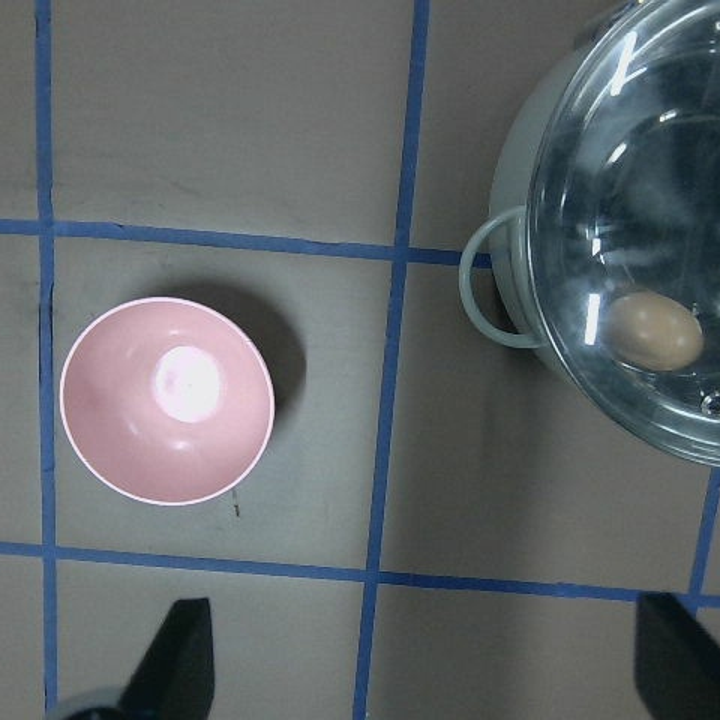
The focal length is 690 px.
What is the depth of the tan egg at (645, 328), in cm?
38.9
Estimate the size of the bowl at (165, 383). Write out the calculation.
Real span ≈ 13.3 cm
Edge pixels: (60, 401), (273, 401)
Span in pixels = 273 - 60 = 213 px
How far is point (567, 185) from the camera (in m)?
0.352
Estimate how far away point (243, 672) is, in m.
0.529
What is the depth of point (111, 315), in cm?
42.5
